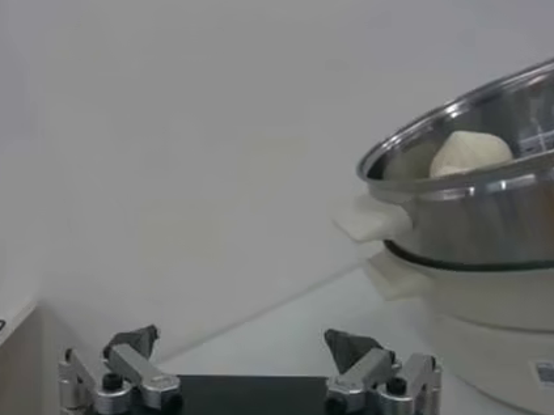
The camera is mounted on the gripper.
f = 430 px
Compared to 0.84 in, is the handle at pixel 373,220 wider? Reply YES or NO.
YES
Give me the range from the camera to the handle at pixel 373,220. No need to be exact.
14 in
